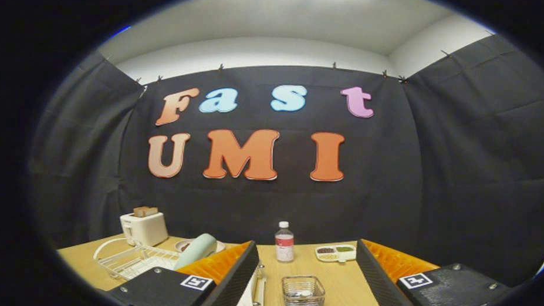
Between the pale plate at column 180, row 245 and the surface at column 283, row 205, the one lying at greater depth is the surface at column 283, row 205.
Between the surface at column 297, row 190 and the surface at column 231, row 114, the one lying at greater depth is the surface at column 231, row 114.
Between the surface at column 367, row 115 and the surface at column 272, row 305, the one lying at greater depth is the surface at column 367, row 115.
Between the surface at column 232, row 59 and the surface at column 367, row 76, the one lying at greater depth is the surface at column 232, row 59.
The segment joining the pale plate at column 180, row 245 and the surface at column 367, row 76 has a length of 141.8 cm.
